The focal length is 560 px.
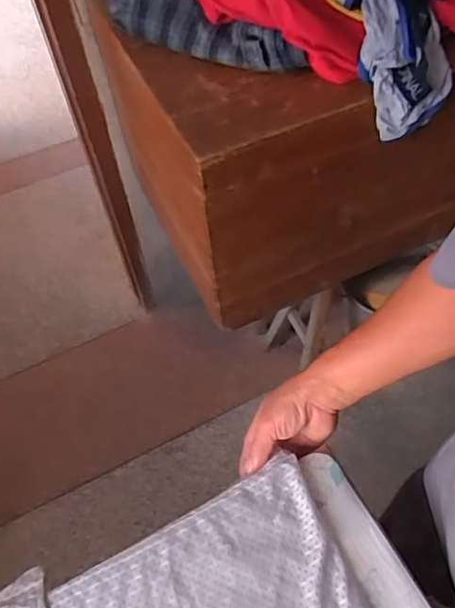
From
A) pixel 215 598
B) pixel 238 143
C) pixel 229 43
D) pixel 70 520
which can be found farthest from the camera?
pixel 70 520

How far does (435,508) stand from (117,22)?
2.647 feet

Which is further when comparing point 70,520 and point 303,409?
point 70,520

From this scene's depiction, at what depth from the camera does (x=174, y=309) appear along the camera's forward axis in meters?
1.80

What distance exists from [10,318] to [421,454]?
132.3 centimetres

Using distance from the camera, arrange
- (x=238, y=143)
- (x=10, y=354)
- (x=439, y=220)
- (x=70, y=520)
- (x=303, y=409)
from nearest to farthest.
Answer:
(x=303, y=409) → (x=238, y=143) → (x=439, y=220) → (x=70, y=520) → (x=10, y=354)

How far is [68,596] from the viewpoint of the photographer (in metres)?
0.53

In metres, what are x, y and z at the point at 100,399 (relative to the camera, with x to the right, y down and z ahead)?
(-0.362, 0.282, 1.634)

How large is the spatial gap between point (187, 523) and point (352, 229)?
2.099 feet

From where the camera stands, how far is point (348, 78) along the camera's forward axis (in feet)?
2.67

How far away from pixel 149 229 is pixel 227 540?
1.09m

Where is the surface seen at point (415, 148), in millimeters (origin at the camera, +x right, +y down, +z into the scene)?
(309, -251, 922)

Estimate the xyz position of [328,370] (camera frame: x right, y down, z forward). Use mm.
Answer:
(107, 71, 576)

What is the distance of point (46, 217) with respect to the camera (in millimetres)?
2099

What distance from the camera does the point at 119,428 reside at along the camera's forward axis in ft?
5.17

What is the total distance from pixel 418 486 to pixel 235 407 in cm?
89.6

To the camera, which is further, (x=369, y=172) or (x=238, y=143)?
(x=369, y=172)

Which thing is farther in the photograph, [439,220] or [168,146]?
[439,220]

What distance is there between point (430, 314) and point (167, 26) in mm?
629

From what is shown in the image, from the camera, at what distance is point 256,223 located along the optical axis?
0.90 metres

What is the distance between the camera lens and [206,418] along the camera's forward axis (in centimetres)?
157.6

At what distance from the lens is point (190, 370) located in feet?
5.51

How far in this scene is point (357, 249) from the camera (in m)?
1.08
